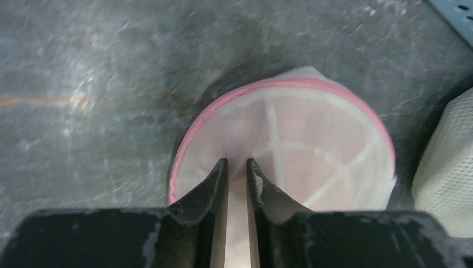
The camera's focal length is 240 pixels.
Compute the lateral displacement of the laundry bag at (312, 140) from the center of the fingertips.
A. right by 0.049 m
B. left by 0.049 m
A. right by 0.049 m
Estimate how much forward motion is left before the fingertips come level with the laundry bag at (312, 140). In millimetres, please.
15 mm
